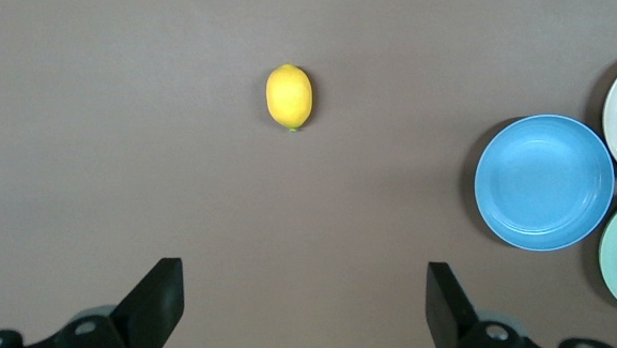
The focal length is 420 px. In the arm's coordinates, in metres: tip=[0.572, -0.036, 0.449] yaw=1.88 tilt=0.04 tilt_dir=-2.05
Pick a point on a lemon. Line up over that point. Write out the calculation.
Lemon: at (289, 88)
Spot straight below the gripper: (334, 149)
Gap right in the image ≈ -0.057 m
Gap up in the image ≈ 0.091 m
Image right, in the arm's axes = (cos(yaw), sin(yaw)) = (cos(1.88), sin(1.88)) = (-0.304, 0.953)
Image up, in the arm's axes = (-sin(yaw), cos(yaw)) = (-0.953, -0.304)
Move = gap right * image right + gap up * image up = -0.057 * (-0.304, 0.953) + 0.091 * (-0.953, -0.304) = (-0.069, -0.082) m
Goal = tip + move = (0.572, -0.036) + (-0.069, -0.082) = (0.503, -0.118) m
Length of the move = sqrt((-0.069)^2 + (-0.082)^2) = 0.107 m
Lined up to begin with (within 0.02 m)? 0.107 >= 0.02, so no
